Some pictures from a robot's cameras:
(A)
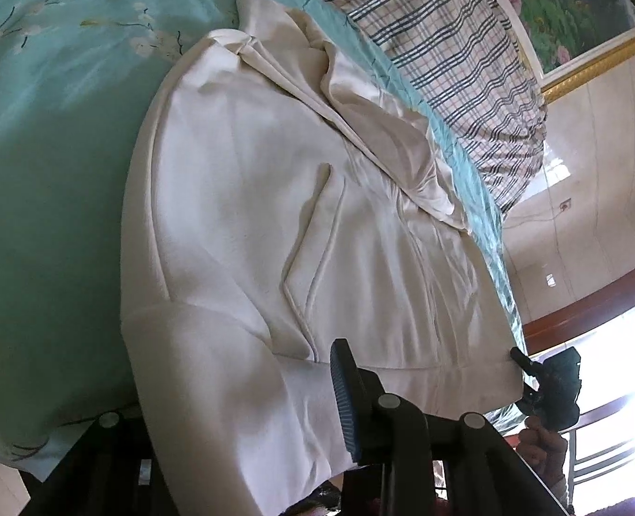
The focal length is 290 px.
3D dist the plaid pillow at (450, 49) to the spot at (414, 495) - 0.820 m
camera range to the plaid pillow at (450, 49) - 0.537 m
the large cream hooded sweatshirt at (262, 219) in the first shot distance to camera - 0.153 m
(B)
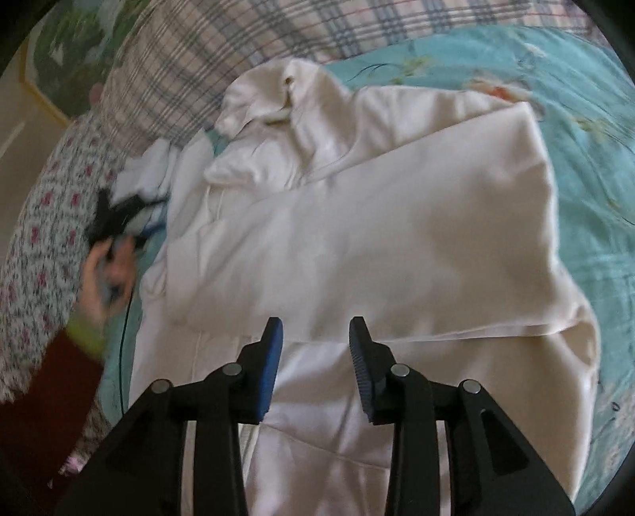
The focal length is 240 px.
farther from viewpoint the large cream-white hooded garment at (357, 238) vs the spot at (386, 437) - the large cream-white hooded garment at (357, 238)
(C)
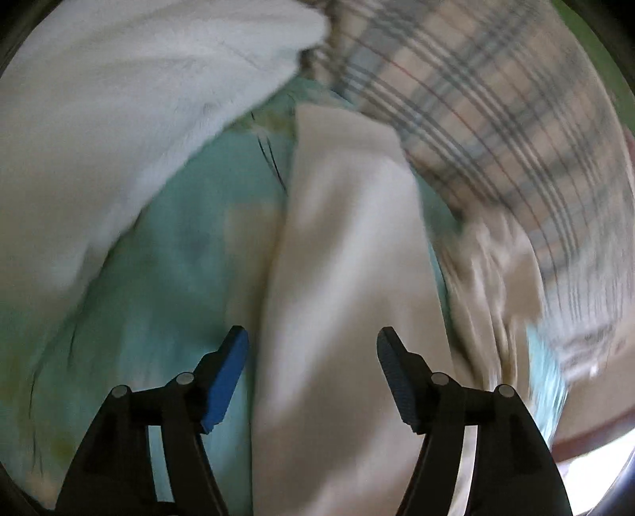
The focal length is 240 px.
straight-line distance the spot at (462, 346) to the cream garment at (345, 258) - 0.174 m
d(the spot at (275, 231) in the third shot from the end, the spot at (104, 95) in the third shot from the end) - 0.128 m
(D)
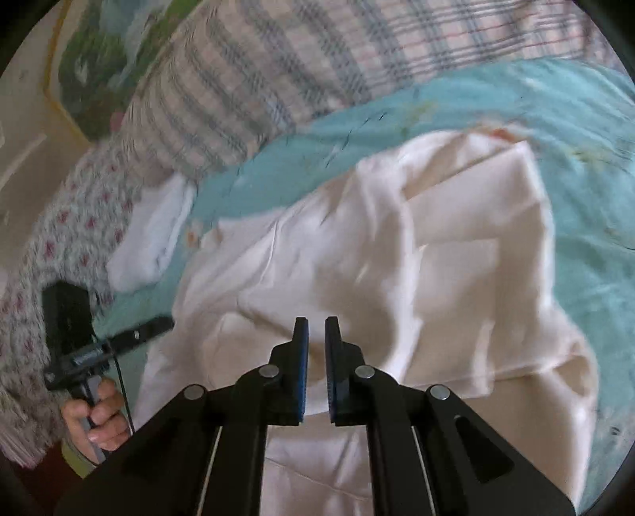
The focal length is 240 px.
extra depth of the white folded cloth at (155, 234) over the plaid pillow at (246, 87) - 0.189 m
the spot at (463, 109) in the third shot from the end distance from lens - 0.183 m
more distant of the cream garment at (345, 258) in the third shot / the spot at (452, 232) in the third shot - the spot at (452, 232) in the third shot
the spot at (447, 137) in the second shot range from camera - 0.189 m
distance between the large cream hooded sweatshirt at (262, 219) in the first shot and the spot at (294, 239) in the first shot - 0.022 m
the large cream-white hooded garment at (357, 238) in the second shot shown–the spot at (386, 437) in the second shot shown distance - 0.160 m
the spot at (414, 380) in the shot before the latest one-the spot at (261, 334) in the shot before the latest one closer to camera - the spot at (414, 380) in the shot before the latest one
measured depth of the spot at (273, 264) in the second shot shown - 0.239 m
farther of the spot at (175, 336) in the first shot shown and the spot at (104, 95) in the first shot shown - the spot at (104, 95) in the first shot shown
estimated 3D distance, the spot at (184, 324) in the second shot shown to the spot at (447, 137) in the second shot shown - 0.348 m
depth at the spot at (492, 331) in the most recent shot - 0.114 m
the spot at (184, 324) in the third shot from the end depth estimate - 0.253 m
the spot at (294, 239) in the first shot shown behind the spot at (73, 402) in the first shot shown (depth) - 0.097 m
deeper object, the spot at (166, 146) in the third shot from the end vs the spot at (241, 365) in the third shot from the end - the spot at (166, 146) in the third shot from the end
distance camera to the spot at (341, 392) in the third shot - 0.153 m
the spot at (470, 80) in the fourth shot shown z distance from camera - 0.213 m
